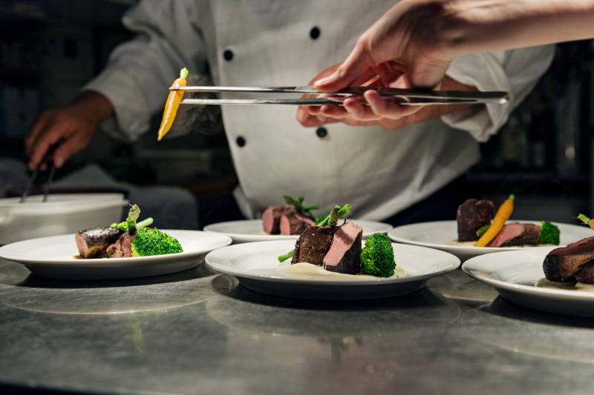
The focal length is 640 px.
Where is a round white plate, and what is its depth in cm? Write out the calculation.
Position in the image: (272, 282)
Endpoints: (208, 264), (457, 267)
Size in pixels = sqrt((457 - 208)**2 + (267 - 264)**2) = 249 px
Actual size ~ 23.6 cm
Distance = focal length * actual size / size in pixels = 640 * 23.6 / 249 = 60.7 cm
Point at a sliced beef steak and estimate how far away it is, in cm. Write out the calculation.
Position in the image: (517, 235)
Endpoints: (486, 245), (541, 230)
Size in pixels = sqrt((541 - 486)**2 + (245 - 230)**2) = 57 px
Actual size ~ 7.2 cm
Distance = focal length * actual size / size in pixels = 640 * 7.2 / 57 = 80.8 cm
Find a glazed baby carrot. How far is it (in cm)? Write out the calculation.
Position in the image: (172, 104)
Endpoints: (160, 140), (185, 67)
Size in pixels = sqrt((185 - 160)**2 + (140 - 67)**2) = 77 px
Actual size ~ 7.9 cm
Distance = focal length * actual size / size in pixels = 640 * 7.9 / 77 = 65.7 cm
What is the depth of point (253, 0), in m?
1.113
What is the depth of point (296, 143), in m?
1.123
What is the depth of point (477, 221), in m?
0.845
